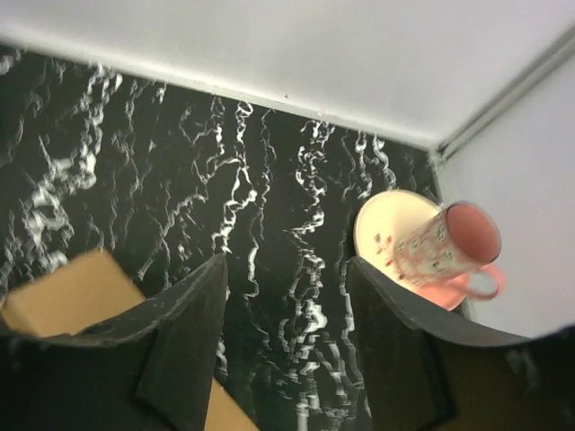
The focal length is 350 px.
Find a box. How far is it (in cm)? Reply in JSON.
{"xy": [88, 291], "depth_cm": 22.4}
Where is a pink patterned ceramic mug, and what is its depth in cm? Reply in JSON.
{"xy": [458, 242], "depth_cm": 44.9}
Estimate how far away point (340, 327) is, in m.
0.469
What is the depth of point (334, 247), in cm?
52.4
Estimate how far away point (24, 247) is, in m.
0.388
